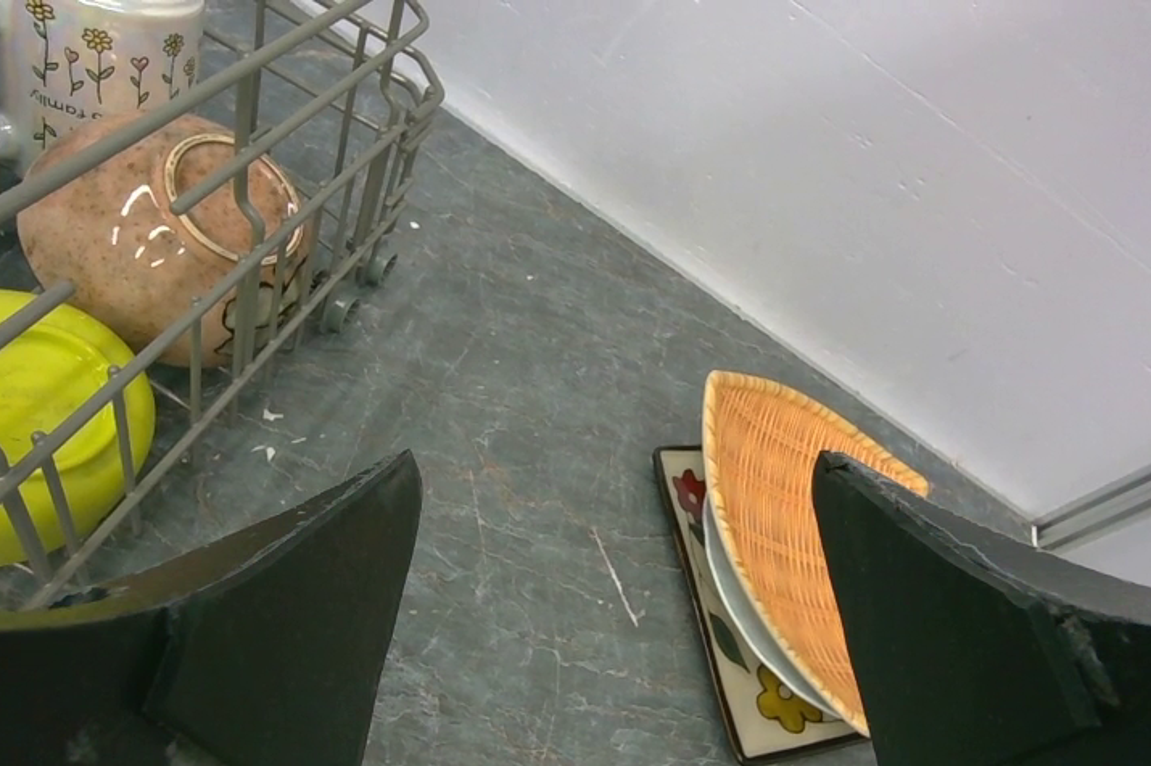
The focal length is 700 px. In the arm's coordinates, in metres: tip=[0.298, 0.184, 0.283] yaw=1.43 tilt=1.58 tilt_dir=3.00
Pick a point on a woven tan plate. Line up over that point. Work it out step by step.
Woven tan plate: pixel (770, 427)
Going straight down, the gripper lands at: (383, 742)
Gap right in the picture ≈ 0.209 m
Gap up in the picture ≈ 0.208 m
Picture right, in the arm's axes = (cos(yaw), sin(yaw)) = (cos(1.43), sin(1.43)) = (0.140, 0.990)
Picture up, in the arm's axes = (-sin(yaw), cos(yaw)) = (-0.990, 0.140)
Move = gap right × picture right + gap up × picture up = 0.209 × (0.140, 0.990) + 0.208 × (-0.990, 0.140) = (-0.177, 0.236) m
Target = tip + move = (0.298, 0.184) + (-0.177, 0.236) = (0.121, 0.420) m
Length of the move = √((-0.177)² + 0.236²) = 0.295 m
Already lined up (within 0.02 m)? 0.295 ≥ 0.02, so no
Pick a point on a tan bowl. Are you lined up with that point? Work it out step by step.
Tan bowl: pixel (145, 258)
Going straight down, the gripper lands at: (383, 742)
Gap right in the picture ≈ -0.157 m
Gap up in the picture ≈ 0.152 m
Picture right, in the arm's axes = (cos(yaw), sin(yaw)) = (cos(1.43), sin(1.43)) = (0.140, 0.990)
Picture up, in the arm's axes = (-sin(yaw), cos(yaw)) = (-0.990, 0.140)
Move = gap right × picture right + gap up × picture up = -0.157 × (0.140, 0.990) + 0.152 × (-0.990, 0.140) = (-0.172, -0.134) m
Target = tip + move = (0.298, 0.184) + (-0.172, -0.134) = (0.126, 0.050) m
Length of the move = √((-0.172)² + (-0.134)²) = 0.218 m
Lined up (within 0.02 m)? 0.218 ≥ 0.02, so no
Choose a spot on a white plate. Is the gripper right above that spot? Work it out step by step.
White plate: pixel (738, 602)
Going straight down, the gripper lands at: (383, 742)
Gap right in the picture ≈ 0.178 m
Gap up in the picture ≈ 0.081 m
Picture right, in the arm's axes = (cos(yaw), sin(yaw)) = (cos(1.43), sin(1.43)) = (0.140, 0.990)
Picture up, in the arm's axes = (-sin(yaw), cos(yaw)) = (-0.990, 0.140)
Move = gap right × picture right + gap up × picture up = 0.178 × (0.140, 0.990) + 0.081 × (-0.990, 0.140) = (-0.055, 0.188) m
Target = tip + move = (0.298, 0.184) + (-0.055, 0.188) = (0.243, 0.372) m
Length of the move = √((-0.055)² + 0.188²) = 0.196 m
Lined up (within 0.02 m)? 0.196 ≥ 0.02, so no
